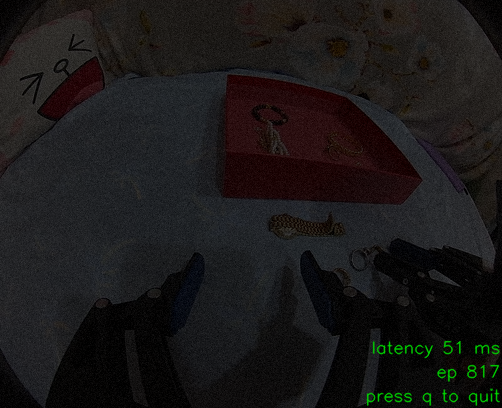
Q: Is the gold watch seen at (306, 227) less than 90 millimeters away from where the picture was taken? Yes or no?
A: No.
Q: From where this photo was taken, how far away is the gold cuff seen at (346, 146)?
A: The estimated depth of the gold cuff seen at (346, 146) from the camera is 272 millimeters.
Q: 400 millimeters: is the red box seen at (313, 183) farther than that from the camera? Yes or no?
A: No.
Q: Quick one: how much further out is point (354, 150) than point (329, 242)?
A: Along the depth axis, point (354, 150) lies beyond point (329, 242) by 114 millimeters.
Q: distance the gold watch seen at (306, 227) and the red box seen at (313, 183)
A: distance from the gold watch seen at (306, 227) to the red box seen at (313, 183) is roughly 38 millimeters
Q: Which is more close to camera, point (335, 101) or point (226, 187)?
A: Between point (335, 101) and point (226, 187), the one closer to the camera is point (226, 187).
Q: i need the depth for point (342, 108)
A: The camera sees point (342, 108) at a depth of 333 millimeters.
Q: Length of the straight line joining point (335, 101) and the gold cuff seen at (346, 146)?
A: The distance separating point (335, 101) and the gold cuff seen at (346, 146) is roughly 125 millimeters.
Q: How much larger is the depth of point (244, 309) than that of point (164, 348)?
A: Point (244, 309) is more remote from the camera than point (164, 348) by 62 millimeters.
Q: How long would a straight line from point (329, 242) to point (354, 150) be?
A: The straight-line distance between point (329, 242) and point (354, 150) is 191 millimeters.
